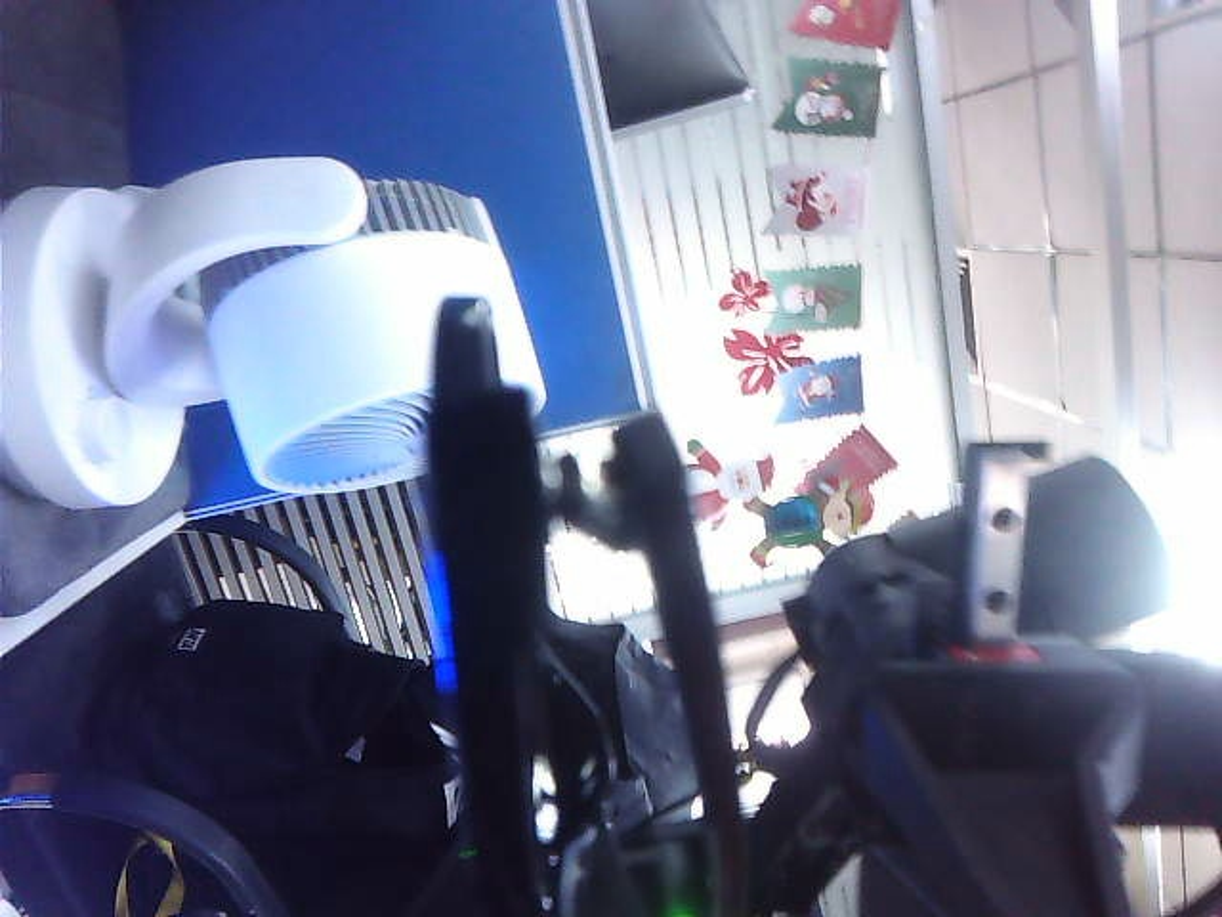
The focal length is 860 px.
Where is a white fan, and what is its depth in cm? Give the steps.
Position in the image: (277, 287)
Edge pixels: (254, 162), (277, 489)
Size in pixels = sqrt((277 - 254)^2 + (489 - 162)^2) = 328 px
Physical size: about 19.9 cm
Distance = focal length * physical size / size in pixels = 860 * 19.9 / 328 = 52.2 cm
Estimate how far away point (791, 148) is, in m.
2.018
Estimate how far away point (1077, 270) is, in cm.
245.9
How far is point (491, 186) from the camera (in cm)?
74.4
